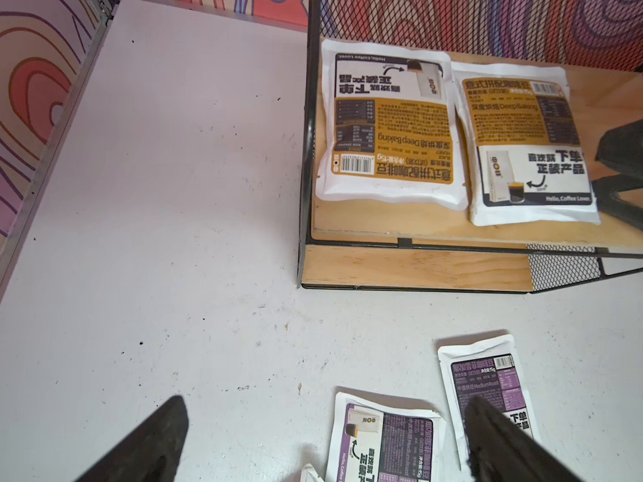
I need the width of the bag at 391,158. Use a full sentence.
A gripper closing on the bag at 391,158 needs an opening of about 8.8 centimetres.

